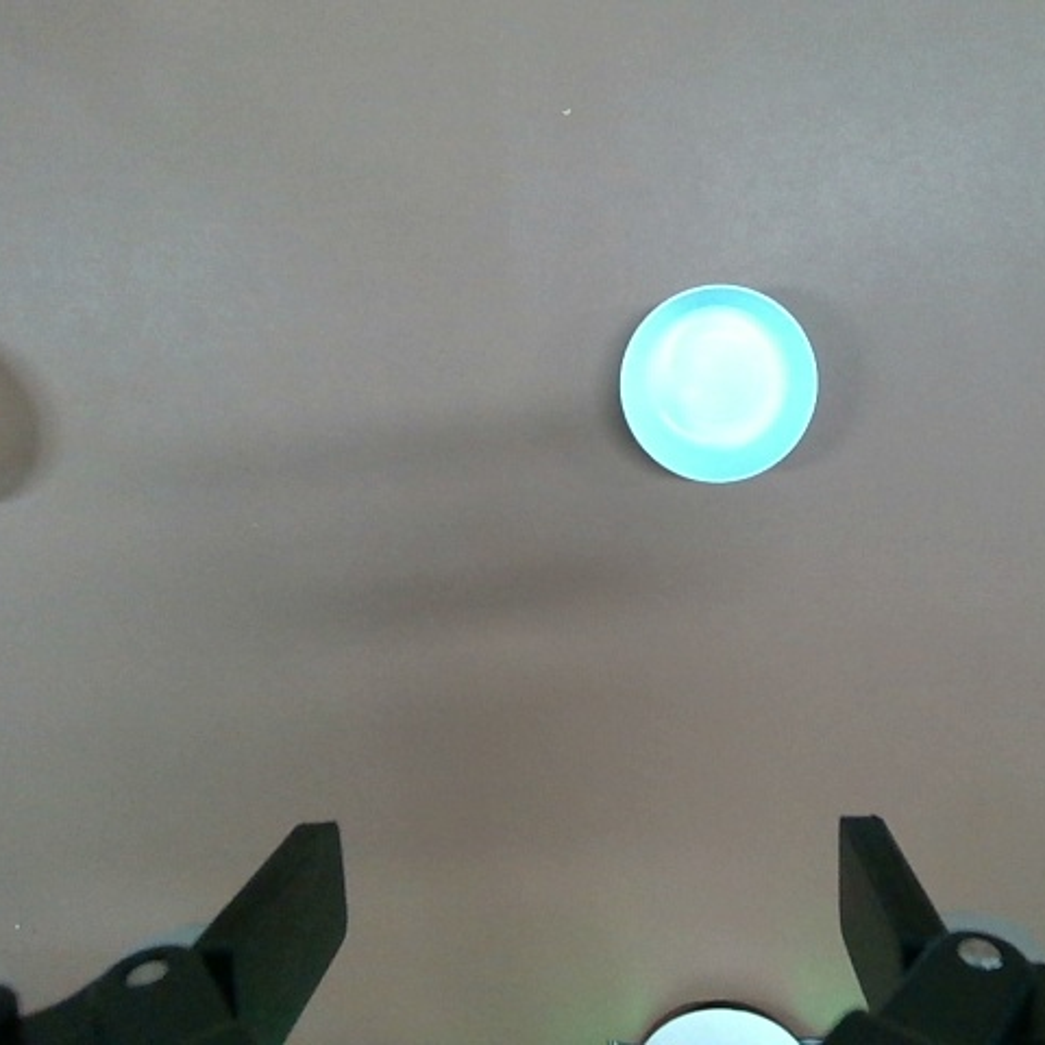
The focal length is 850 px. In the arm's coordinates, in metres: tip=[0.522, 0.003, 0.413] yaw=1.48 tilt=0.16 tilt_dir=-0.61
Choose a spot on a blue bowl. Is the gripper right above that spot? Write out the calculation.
Blue bowl: pixel (717, 386)
Where the gripper would land: (674, 461)
Error right in the picture ≈ 0.028 m
Error up in the picture ≈ 0.049 m
Picture right, in the arm's axes = (cos(yaw), sin(yaw)) = (cos(1.48), sin(1.48)) = (0.091, 0.996)
Picture up, in the arm's axes = (-sin(yaw), cos(yaw)) = (-0.996, 0.091)
Move = error right × picture right + error up × picture up = 0.028 × (0.091, 0.996) + 0.049 × (-0.996, 0.091) = (-0.046, 0.032) m
Target = tip + move = (0.522, 0.003) + (-0.046, 0.032) = (0.476, 0.035) m
Distance to move = √((-0.046)² + 0.032²) = 0.056 m
Lined up (within 0.02 m)? 0.056 ≥ 0.02, so no
